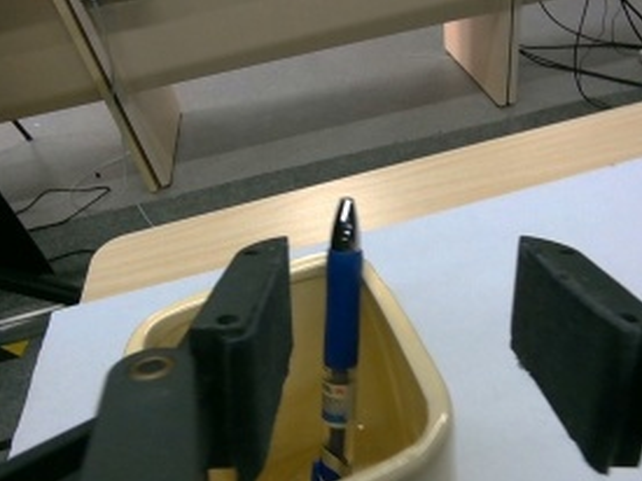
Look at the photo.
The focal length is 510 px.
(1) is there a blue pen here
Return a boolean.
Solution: true
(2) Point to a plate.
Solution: I'd need a view that shows the plate, and this one doesn't.
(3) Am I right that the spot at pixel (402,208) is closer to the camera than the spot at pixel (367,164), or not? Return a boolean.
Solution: true
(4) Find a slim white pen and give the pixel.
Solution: I don't see a slim white pen.
